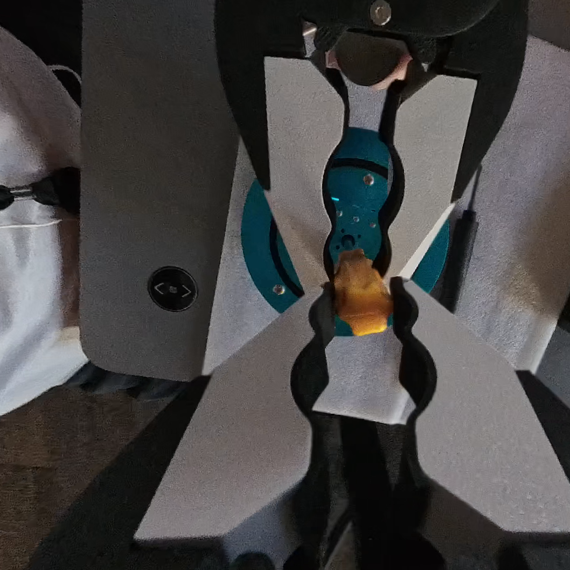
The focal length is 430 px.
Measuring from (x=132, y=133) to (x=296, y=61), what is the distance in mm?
208

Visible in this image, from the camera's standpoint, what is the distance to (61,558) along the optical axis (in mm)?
65

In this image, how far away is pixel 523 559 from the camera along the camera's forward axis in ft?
0.171

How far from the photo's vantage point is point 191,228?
0.332 metres

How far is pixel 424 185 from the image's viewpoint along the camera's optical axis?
0.148 meters

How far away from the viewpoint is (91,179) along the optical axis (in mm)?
327

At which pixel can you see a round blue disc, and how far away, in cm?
[259, 234], 25.1 cm

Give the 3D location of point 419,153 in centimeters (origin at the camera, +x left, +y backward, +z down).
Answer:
(-4.6, -14.3, -4.4)

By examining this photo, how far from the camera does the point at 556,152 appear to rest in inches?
11.70

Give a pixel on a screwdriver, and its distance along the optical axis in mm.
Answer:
(466, 248), 308 mm

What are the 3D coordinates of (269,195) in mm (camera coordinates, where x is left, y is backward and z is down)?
(3, -156, -30)

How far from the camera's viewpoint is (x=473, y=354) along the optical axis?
3.63 inches

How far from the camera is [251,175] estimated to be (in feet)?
1.042
